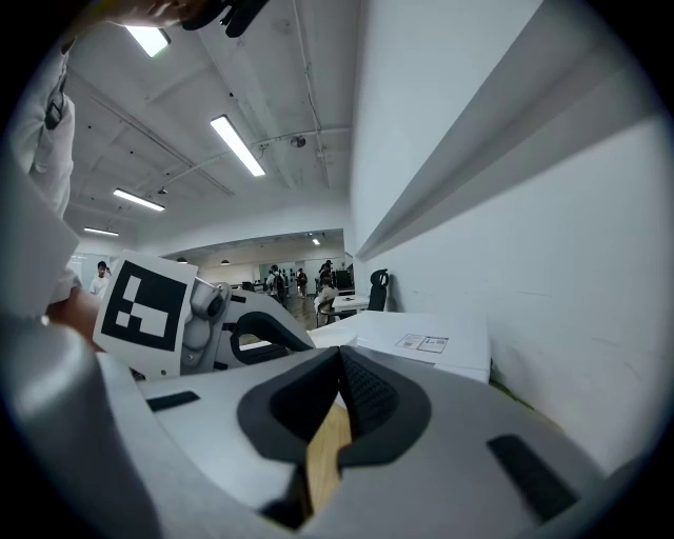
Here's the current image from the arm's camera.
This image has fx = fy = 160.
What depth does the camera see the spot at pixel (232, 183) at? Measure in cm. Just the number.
289.8

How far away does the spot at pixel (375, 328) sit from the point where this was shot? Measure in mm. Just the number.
413

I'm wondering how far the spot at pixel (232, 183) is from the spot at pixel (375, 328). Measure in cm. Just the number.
407.5

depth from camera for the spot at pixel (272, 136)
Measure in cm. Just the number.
180.0

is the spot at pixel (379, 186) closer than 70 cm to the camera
no

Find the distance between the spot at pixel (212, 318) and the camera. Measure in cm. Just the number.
11.3

